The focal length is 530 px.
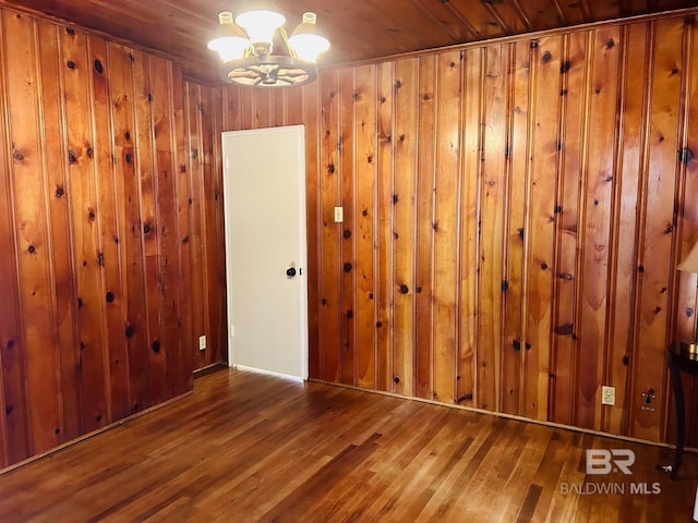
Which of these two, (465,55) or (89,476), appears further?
(465,55)

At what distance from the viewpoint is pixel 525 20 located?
3098mm

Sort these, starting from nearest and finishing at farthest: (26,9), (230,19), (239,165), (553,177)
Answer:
(230,19)
(26,9)
(553,177)
(239,165)

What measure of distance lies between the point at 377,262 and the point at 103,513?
240 cm

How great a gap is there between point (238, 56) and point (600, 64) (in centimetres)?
225

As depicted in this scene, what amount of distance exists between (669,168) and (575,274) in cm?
81

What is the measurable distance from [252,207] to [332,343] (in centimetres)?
137

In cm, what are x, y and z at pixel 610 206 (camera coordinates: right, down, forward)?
(162, -34, 326)

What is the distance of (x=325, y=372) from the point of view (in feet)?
14.4

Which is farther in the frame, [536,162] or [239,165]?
[239,165]

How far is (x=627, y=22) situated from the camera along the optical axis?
10.2ft

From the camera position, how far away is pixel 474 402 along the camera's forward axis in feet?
12.4

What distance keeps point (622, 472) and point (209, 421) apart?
2607mm

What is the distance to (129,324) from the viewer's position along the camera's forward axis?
3.65m

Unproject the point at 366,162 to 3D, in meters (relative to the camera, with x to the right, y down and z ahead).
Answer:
(0.14, -0.75, 4.02)

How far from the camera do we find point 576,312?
340cm

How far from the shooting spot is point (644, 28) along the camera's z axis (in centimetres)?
308

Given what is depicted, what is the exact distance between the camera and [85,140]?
131 inches

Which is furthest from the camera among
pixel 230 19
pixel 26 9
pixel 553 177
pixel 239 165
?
pixel 239 165

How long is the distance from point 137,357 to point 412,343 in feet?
6.56

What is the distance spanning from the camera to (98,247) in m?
3.43

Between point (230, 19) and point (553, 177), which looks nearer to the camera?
point (230, 19)

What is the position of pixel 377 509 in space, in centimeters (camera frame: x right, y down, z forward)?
(14, 123, 260)
